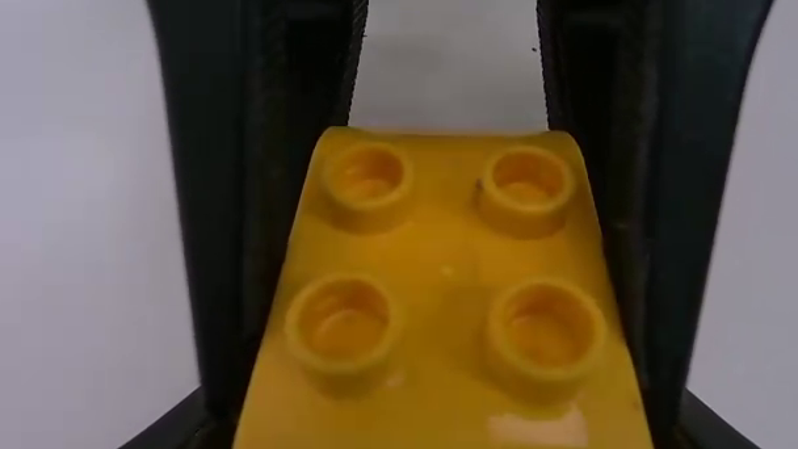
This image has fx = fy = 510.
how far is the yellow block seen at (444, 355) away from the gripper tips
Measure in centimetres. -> About 4.5 cm
